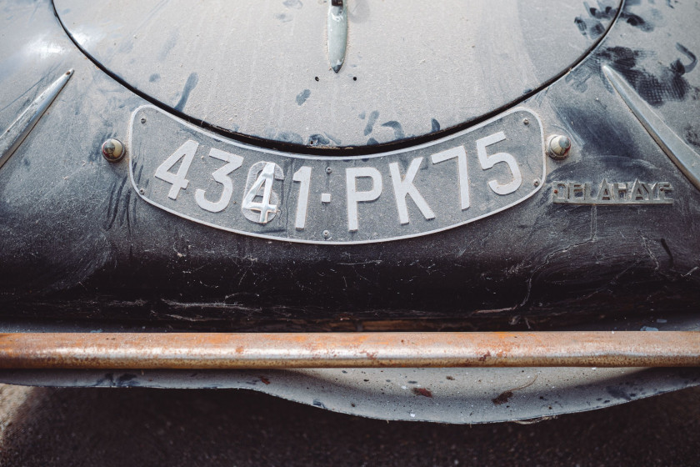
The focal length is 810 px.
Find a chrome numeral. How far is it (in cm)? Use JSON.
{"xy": [220, 179], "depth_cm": 96.8}
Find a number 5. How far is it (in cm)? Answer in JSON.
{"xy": [496, 160], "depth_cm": 96.9}
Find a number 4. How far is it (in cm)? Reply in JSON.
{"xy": [181, 171], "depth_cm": 97.4}
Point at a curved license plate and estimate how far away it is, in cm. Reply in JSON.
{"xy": [336, 183], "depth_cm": 96.9}
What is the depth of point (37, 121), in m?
1.002
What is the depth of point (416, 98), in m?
0.982
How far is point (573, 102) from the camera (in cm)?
99.2
